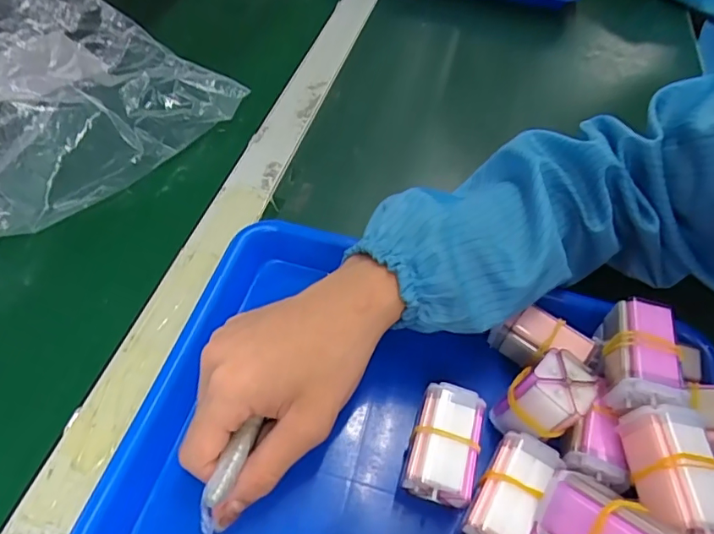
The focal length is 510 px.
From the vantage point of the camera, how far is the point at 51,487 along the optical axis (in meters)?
0.278

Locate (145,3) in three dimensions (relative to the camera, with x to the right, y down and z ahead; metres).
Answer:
(-0.362, -0.452, 0.879)

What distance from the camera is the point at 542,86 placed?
74.0cm

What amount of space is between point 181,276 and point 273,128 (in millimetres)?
185

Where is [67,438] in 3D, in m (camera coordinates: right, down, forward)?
(-0.167, 0.099, 0.294)

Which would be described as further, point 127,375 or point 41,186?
point 41,186

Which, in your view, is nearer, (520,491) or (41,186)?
(520,491)

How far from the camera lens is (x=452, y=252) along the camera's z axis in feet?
0.955

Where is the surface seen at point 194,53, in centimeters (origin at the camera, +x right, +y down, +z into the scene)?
(-30.3, -39.9, 95.7)

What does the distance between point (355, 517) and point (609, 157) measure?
266mm

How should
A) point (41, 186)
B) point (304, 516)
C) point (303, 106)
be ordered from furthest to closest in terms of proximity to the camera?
point (303, 106) > point (41, 186) > point (304, 516)

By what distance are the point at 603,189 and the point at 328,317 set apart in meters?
0.194

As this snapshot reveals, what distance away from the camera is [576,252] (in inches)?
14.12

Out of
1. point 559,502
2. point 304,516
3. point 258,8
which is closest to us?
point 559,502

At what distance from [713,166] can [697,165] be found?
0.057 feet

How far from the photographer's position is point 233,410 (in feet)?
0.815

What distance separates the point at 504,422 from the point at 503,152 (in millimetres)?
189

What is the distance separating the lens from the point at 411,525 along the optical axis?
275mm

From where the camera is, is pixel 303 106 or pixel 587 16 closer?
pixel 303 106

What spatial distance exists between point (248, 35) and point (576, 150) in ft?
2.354

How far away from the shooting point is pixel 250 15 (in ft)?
2.750

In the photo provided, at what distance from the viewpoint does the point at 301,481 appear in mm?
290

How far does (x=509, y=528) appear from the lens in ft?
0.819
